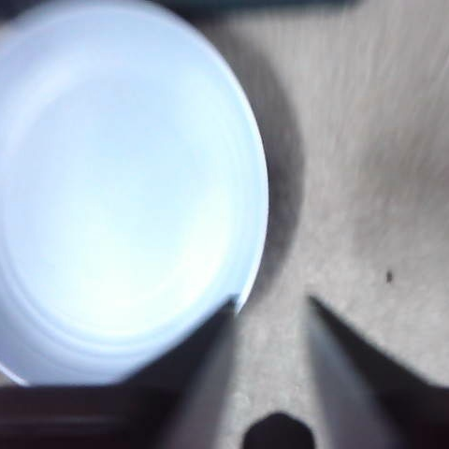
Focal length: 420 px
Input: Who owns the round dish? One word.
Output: Unknown
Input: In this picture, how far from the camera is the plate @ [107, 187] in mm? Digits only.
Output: 231
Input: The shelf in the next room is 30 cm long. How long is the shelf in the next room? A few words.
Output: 30 cm long
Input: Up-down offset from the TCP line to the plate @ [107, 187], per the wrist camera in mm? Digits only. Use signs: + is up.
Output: 7
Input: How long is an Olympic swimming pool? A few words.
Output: 50 metres long
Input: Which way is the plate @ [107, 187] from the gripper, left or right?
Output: left
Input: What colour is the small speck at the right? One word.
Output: Black
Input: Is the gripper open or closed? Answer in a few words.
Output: It is open.
